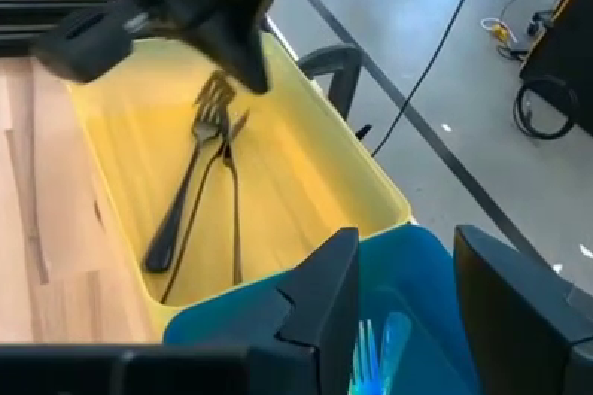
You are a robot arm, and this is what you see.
Input: Suppose the picture is rotated 270 degrees counterclockwise. Is the blue bin at (x=407, y=282) then in the bottom or top half? Format: JSON
Output: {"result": "bottom"}
Input: From the middle of the image, which direction, right or left, should a sideways sweep go so that it meets the blue bin at (x=407, y=282) on its way to the border? Format: JSON
Output: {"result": "right"}
